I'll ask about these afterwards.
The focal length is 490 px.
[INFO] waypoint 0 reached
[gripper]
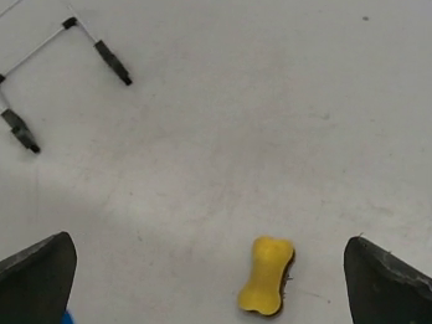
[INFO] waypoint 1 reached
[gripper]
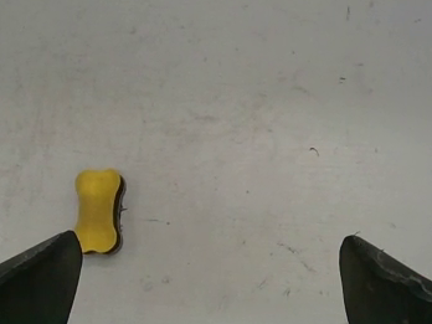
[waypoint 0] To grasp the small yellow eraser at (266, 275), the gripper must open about 34 millimetres.
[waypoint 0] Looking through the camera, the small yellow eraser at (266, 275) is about 447 millimetres away.
